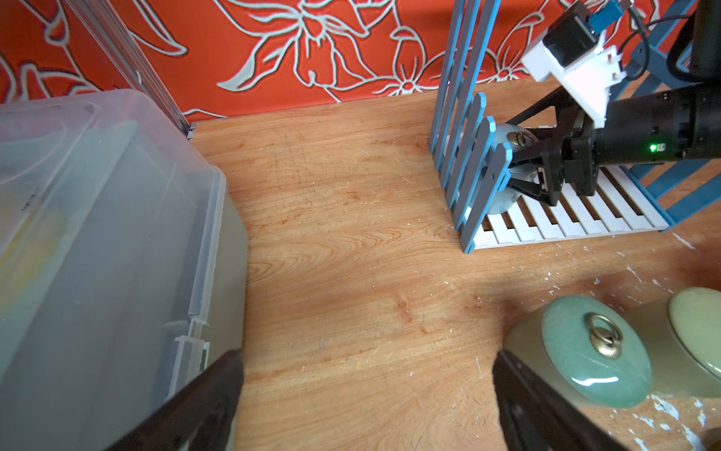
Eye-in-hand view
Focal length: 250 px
Question: If we only count the gripper's forward direction, how far is the sage green canister at (574, 340) from the fingertips, in cm?
Answer: 7.8 cm

Question: left or right to line up w/ the sage green canister at (574, 340)?
Answer: right

